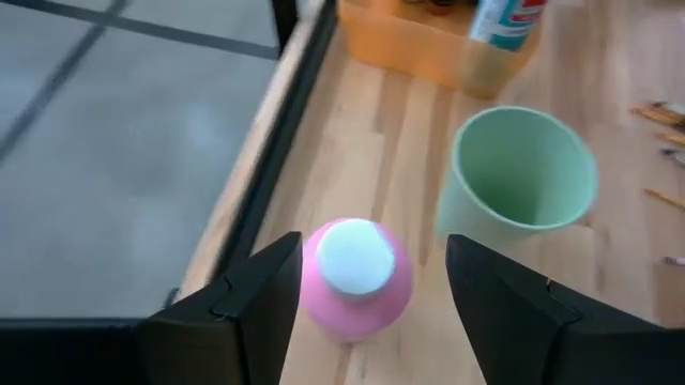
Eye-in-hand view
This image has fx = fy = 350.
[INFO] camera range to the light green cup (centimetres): 25.9
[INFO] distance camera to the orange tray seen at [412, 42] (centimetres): 32.4
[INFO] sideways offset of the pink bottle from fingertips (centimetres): 0.7 to the left
